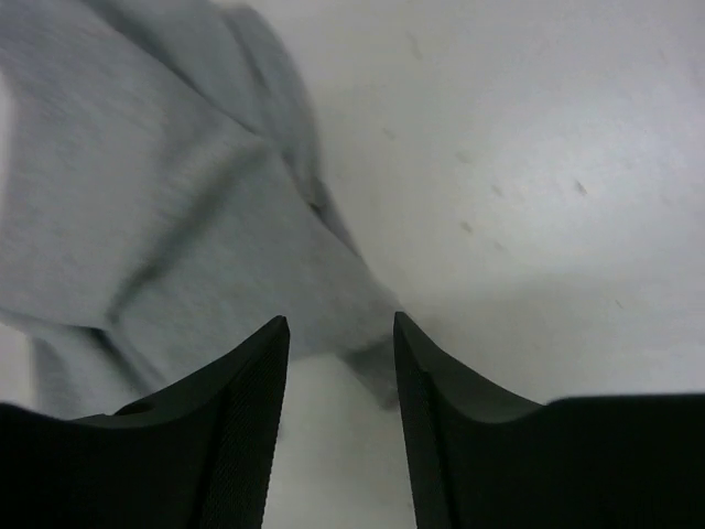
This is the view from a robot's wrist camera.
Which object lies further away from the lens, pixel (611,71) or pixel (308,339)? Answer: Of the two, pixel (611,71) and pixel (308,339), the farther is pixel (308,339).
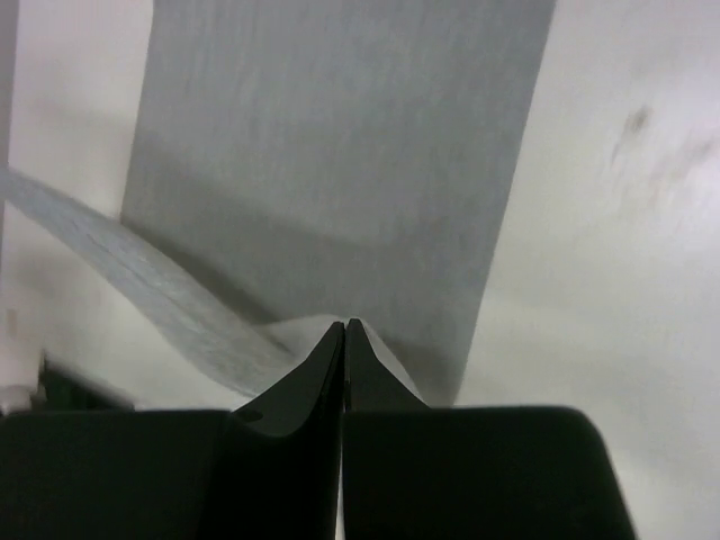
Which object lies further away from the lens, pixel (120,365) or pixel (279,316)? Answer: Of the two, pixel (120,365) and pixel (279,316), the farther is pixel (120,365).
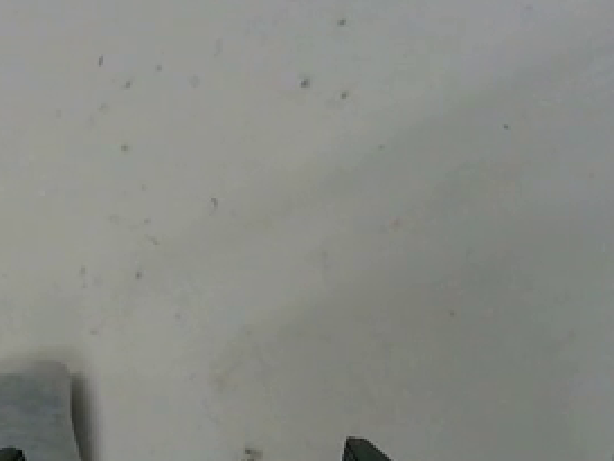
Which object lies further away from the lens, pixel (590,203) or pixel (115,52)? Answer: Of the two, pixel (590,203) and pixel (115,52), the farther is pixel (115,52).
